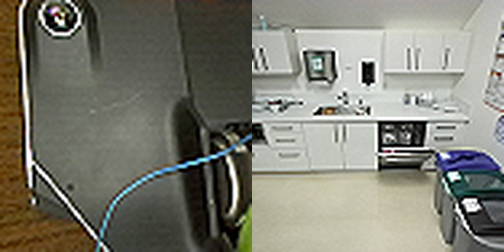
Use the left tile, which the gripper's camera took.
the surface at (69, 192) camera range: 15.5 inches
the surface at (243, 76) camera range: 19.3 inches
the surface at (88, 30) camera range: 17.4 inches
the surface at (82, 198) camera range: 15.5 inches
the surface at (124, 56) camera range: 17.3 inches
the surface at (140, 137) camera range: 16.4 inches
